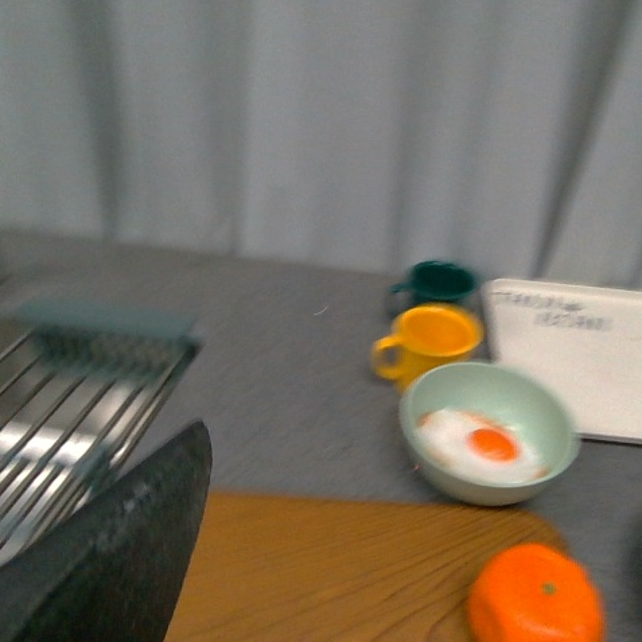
Q: Moving forward 80 mm along where it's aimed, does the hand stay short of the orange located at 533,594? (Y/N)
A: Y
Q: Moving forward 68 mm along where it's aimed, does the hand stay short of the wooden board located at 286,568? (Y/N)
A: Y
Q: wrist view, fingers at the wooden board located at 286,568, up or down?
A: down
Q: Right or left: which way to slide the gripper toward the orange located at 533,594?
A: right
Q: Determine if the wooden board located at 286,568 is positioned left of the end effector. (Y/N)
A: Y
